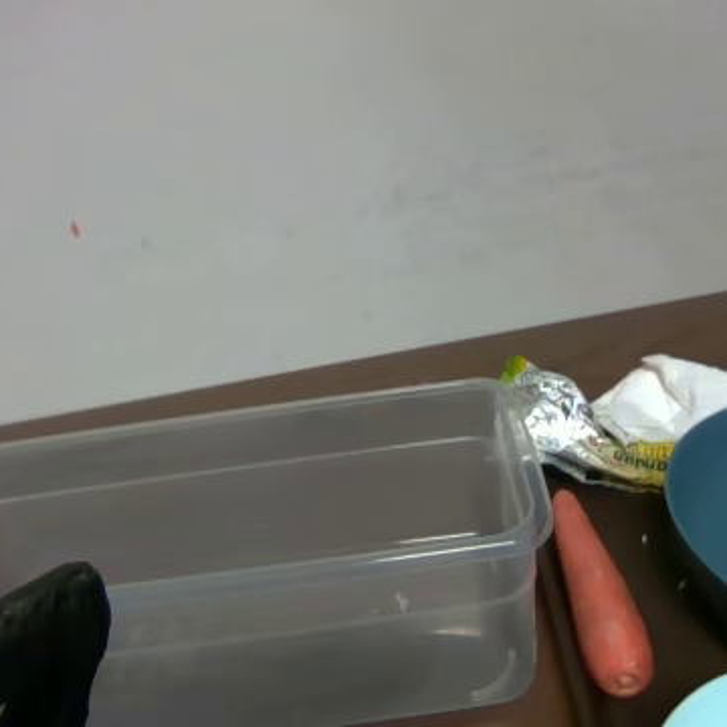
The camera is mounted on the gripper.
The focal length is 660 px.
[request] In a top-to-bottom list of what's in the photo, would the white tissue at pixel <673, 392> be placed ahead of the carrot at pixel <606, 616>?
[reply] yes
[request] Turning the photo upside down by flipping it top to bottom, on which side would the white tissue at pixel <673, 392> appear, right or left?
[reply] right
